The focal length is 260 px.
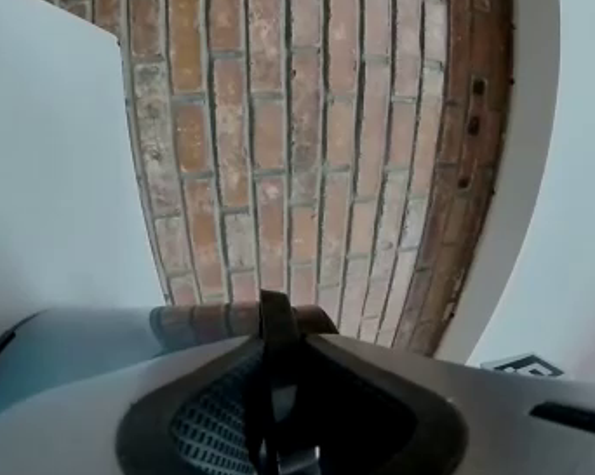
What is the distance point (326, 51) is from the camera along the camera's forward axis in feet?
1.084

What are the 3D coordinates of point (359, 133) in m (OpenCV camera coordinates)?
(0.102, -0.168, 0.400)

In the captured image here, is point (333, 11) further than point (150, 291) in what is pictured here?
No

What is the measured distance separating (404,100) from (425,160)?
120 mm

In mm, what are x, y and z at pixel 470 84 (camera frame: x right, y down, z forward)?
(330, -277, 395)

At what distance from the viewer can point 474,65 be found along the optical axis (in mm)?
379

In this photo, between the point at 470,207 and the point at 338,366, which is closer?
the point at 338,366

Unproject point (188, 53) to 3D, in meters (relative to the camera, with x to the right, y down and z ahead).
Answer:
(-0.150, -0.253, 0.293)

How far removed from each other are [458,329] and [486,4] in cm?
71.1

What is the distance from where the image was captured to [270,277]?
49.1 centimetres

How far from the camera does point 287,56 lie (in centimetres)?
32.4

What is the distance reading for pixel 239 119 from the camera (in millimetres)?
352

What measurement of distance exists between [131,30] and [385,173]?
46.1cm

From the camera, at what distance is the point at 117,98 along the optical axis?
0.916 feet

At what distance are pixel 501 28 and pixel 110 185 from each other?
0.735 meters

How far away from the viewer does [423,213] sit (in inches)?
19.66

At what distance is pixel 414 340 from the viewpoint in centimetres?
69.3

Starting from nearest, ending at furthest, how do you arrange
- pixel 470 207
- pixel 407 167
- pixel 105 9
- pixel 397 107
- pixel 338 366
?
pixel 338 366 < pixel 105 9 < pixel 397 107 < pixel 407 167 < pixel 470 207

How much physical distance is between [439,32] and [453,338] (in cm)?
67.4

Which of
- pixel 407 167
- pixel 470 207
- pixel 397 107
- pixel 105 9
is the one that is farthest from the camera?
pixel 470 207

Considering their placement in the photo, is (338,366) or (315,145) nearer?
(338,366)

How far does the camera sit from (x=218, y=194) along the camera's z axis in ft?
1.304

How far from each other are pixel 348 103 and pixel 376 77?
0.065 m
